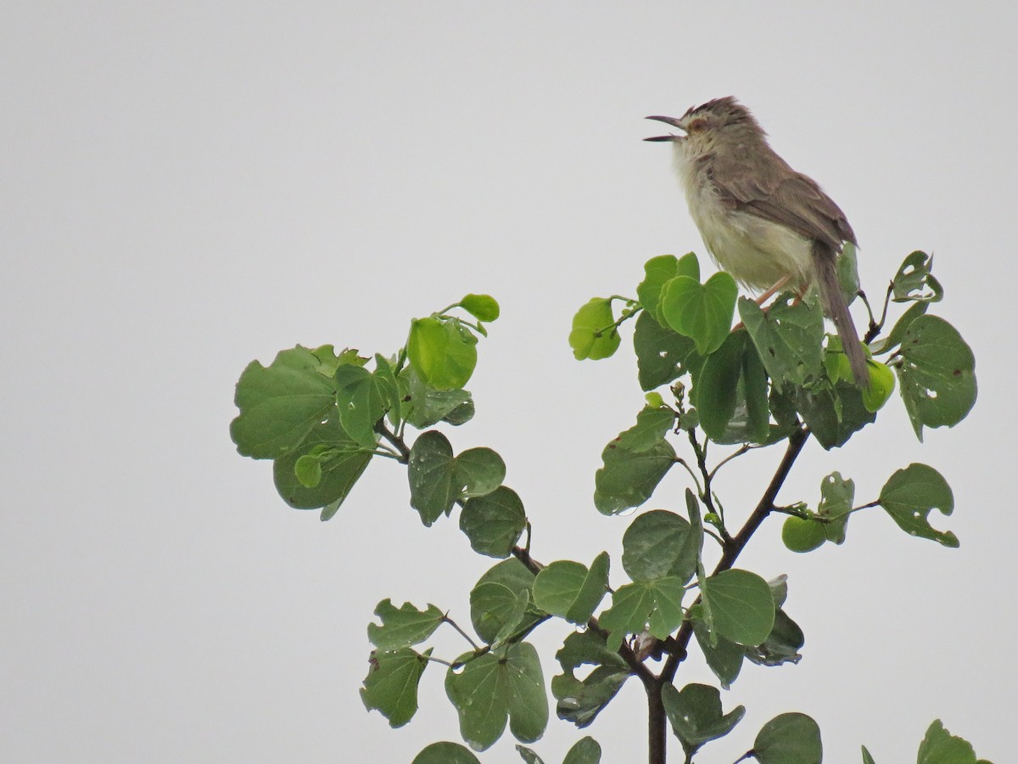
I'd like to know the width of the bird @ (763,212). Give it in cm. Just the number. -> 4.2
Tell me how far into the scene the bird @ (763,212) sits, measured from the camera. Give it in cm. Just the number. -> 48.3
